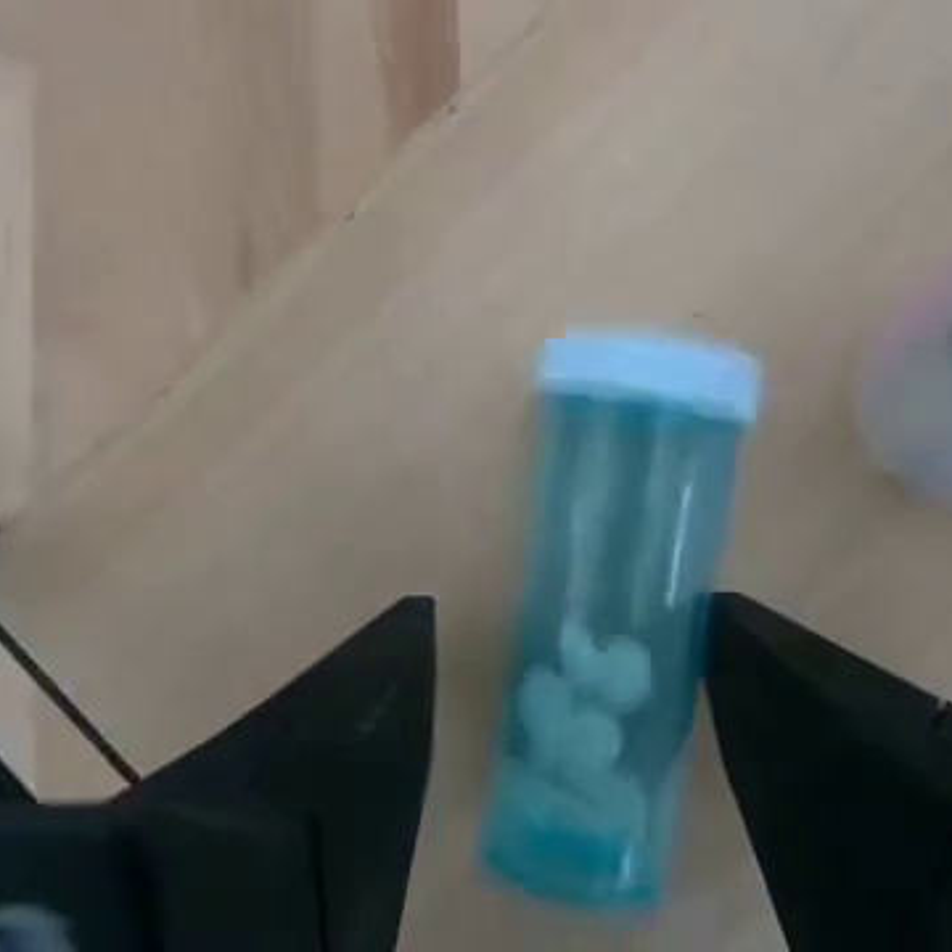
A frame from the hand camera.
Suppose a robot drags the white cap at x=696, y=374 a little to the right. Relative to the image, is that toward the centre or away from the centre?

away from the centre

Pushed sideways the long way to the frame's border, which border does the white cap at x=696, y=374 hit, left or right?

left

